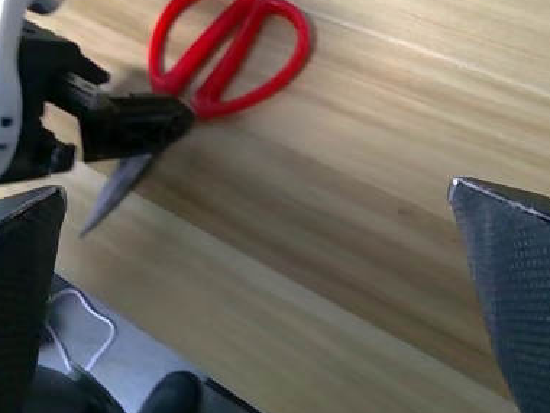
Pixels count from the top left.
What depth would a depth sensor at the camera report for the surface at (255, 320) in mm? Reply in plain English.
252 mm from the camera.
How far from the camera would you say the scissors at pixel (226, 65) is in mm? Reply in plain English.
297 mm, roughly.
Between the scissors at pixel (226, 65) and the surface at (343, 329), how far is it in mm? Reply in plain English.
It's about 146 mm.
